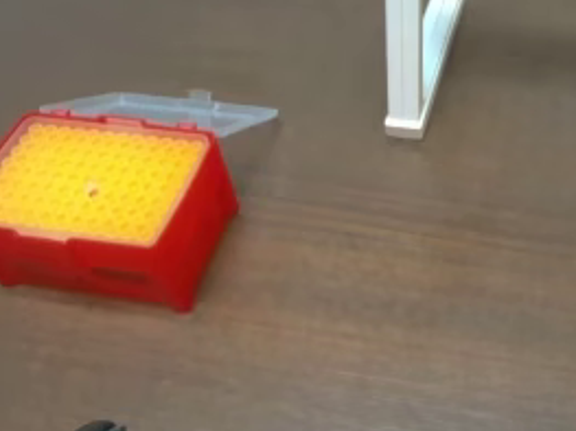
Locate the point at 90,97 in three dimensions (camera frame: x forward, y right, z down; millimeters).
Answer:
(557, -137, -86)

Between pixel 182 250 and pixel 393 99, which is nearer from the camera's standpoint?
pixel 182 250

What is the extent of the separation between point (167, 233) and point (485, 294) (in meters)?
0.171

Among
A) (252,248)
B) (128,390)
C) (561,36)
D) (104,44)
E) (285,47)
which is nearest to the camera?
(128,390)

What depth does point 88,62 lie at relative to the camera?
589mm

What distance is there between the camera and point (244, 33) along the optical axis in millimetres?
583

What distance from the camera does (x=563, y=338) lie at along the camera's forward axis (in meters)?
0.359

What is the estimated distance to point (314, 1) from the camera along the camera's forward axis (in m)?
0.598

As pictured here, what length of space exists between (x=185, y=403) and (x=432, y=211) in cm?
17.7

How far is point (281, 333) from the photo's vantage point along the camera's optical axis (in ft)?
1.301

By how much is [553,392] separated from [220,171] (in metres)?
0.222

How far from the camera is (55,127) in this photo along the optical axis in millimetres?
449

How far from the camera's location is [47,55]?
60.5 centimetres

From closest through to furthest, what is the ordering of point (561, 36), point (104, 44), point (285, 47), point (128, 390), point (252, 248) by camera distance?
point (128, 390) → point (252, 248) → point (561, 36) → point (285, 47) → point (104, 44)

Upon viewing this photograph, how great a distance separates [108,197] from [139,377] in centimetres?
9.6

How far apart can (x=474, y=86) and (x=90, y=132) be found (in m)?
0.252

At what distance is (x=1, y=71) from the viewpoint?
0.601 metres

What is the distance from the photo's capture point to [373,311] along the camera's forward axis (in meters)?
0.394

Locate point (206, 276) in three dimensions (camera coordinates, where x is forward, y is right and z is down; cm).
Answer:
(43.2, -4.4, 3.5)

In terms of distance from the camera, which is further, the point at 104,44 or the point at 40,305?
the point at 104,44

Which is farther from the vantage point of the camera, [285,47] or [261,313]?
[285,47]

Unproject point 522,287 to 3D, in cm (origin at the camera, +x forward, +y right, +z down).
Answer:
(38.4, 13.1, 4.1)

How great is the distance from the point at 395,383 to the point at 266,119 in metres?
0.219
